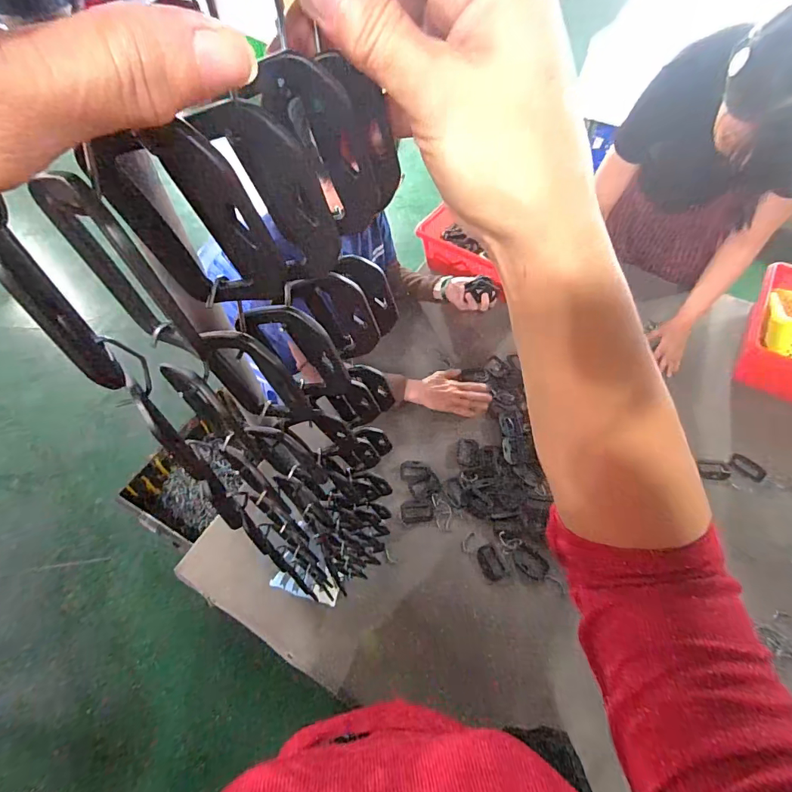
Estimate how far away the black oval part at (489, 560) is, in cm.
76.6
